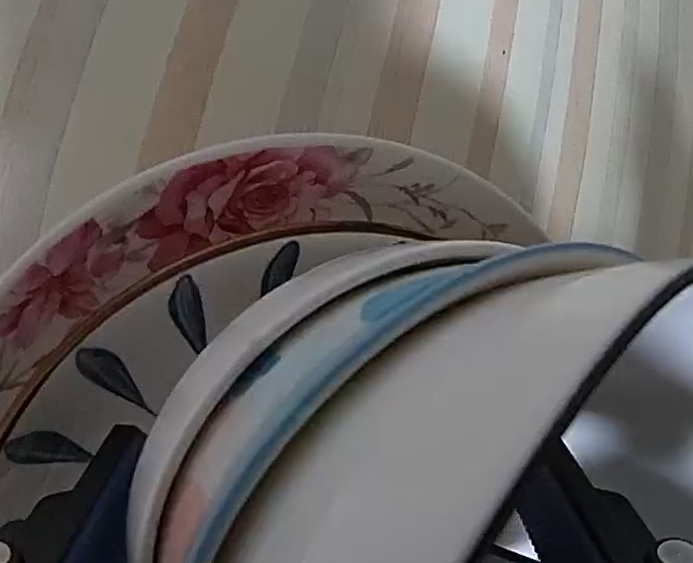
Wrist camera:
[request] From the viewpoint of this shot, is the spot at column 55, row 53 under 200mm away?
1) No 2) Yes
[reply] 2)
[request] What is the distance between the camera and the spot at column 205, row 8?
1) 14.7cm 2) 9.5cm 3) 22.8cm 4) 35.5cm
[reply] 1)
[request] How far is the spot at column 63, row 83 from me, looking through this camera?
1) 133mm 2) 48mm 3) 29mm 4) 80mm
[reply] 1)
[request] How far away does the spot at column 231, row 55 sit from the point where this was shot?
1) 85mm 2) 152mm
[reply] 2)
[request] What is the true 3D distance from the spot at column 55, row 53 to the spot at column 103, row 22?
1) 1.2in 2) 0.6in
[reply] 2)
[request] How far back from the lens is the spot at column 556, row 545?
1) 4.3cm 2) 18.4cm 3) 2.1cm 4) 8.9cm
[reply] 4)
